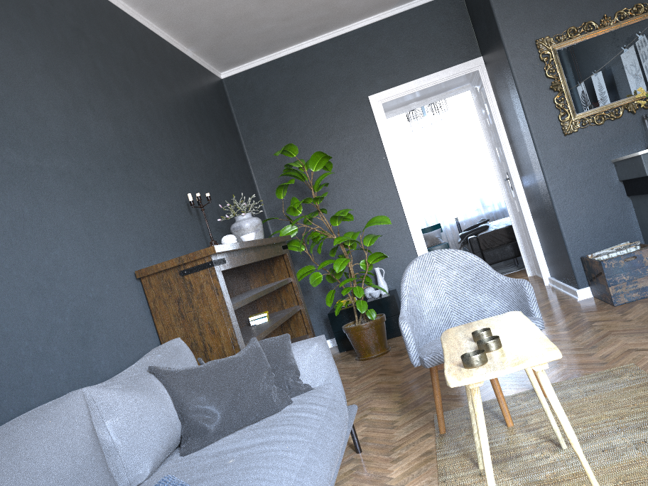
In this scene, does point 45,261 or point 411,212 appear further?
point 411,212

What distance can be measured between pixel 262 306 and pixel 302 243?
2.45ft

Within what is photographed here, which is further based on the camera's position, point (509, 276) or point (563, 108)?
point (509, 276)

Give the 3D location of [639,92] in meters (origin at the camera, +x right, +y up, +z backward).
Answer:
(2.38, 1.13, -4.80)

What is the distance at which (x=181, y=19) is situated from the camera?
4.89m

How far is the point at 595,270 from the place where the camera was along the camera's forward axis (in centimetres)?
458

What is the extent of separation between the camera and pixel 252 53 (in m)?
6.17

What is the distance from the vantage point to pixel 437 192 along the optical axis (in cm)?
1069

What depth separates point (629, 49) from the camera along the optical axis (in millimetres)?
4801

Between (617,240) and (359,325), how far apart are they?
210cm

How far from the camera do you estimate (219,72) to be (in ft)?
21.0

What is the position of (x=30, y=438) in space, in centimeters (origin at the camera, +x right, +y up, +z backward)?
(-80, -53, -169)

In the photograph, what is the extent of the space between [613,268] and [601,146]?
107cm

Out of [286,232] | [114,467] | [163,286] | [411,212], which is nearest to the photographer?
[114,467]

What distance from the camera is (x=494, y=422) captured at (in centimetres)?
285

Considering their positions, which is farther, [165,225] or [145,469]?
[165,225]

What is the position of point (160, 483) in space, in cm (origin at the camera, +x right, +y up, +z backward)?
(-43, -63, -163)

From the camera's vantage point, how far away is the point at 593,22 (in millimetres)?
4819

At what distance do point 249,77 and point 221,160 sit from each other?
1323 mm

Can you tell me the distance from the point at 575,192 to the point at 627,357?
6.63ft

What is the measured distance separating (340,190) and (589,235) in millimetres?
2415

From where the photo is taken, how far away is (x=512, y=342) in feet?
6.26

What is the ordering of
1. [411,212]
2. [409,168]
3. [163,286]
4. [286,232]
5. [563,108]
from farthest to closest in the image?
[409,168]
[411,212]
[286,232]
[563,108]
[163,286]
